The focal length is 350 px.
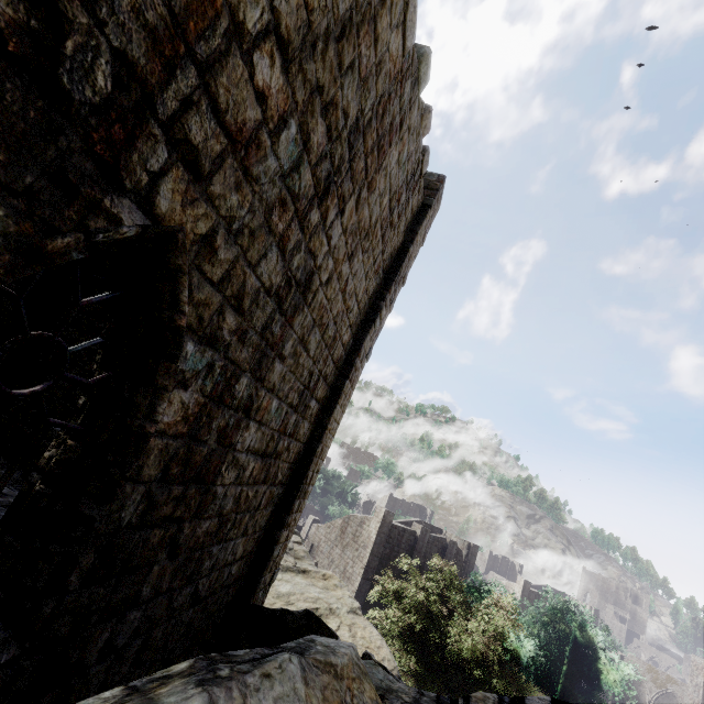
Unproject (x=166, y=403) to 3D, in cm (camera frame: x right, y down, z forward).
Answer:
(-173, 48, 329)

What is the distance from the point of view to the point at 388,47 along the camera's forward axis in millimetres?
4836

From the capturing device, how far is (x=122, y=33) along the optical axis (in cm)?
187

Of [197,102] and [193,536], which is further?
[193,536]

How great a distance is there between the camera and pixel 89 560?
3.07 m

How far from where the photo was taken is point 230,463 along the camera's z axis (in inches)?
194

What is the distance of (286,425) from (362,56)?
5.60m

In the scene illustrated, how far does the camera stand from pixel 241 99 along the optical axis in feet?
9.15

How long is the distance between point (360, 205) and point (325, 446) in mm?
5651

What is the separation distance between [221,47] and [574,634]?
45380 millimetres

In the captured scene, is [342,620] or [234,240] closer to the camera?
[234,240]

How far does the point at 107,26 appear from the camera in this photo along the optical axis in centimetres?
179

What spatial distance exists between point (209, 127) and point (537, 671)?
4389cm

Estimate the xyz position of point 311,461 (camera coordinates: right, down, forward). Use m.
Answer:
(-0.93, 2.53, 8.12)

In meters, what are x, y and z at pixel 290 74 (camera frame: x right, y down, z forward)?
(-0.56, -2.54, 3.21)

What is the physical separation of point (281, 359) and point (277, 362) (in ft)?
0.30

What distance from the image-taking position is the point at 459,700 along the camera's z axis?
2.56 m

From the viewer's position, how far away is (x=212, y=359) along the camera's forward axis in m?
3.74

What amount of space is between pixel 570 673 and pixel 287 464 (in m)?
40.2

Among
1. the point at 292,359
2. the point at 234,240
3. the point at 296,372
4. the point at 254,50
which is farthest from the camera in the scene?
the point at 296,372

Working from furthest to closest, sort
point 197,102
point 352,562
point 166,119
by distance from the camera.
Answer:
point 352,562
point 197,102
point 166,119

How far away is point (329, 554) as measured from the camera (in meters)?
36.0

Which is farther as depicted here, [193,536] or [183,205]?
[193,536]
